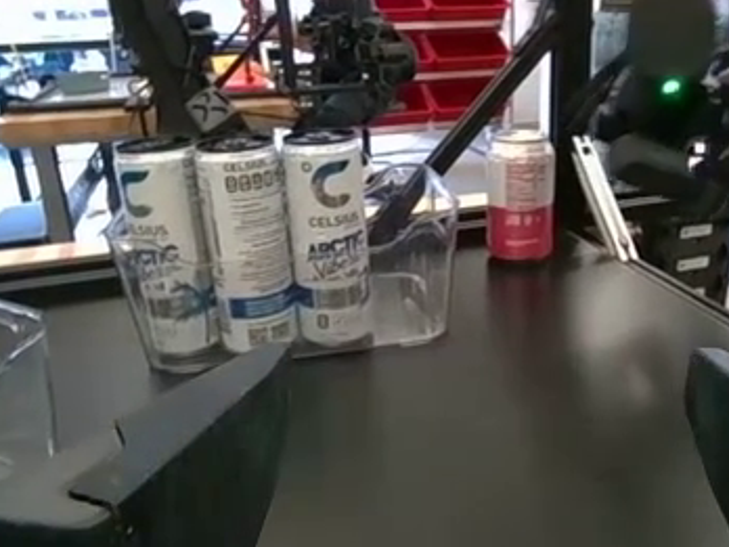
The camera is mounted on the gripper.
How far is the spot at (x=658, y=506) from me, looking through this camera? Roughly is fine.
Roughly 13 inches.
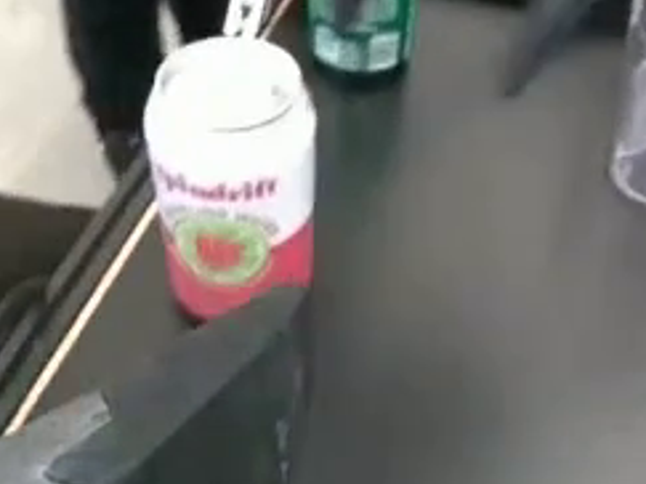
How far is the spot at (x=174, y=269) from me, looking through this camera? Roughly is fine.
Roughly 16 inches.
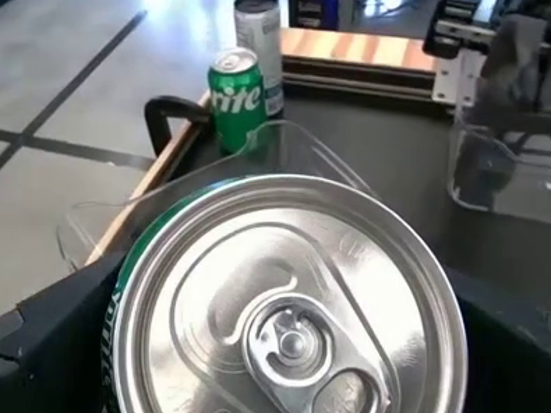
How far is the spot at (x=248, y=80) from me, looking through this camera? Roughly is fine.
Roughly 20 inches.
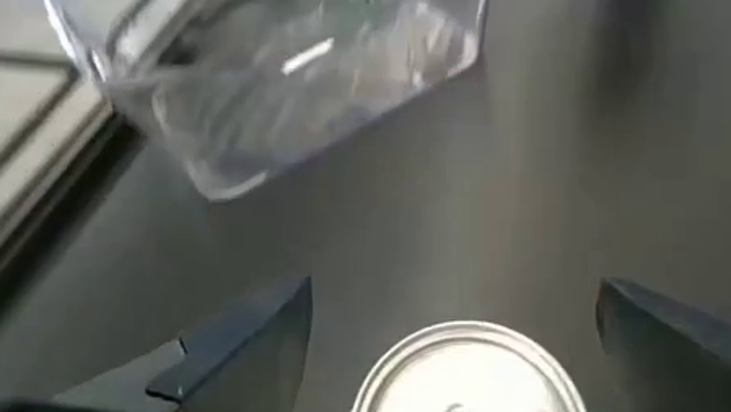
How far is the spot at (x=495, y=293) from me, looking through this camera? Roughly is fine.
Roughly 11 inches.
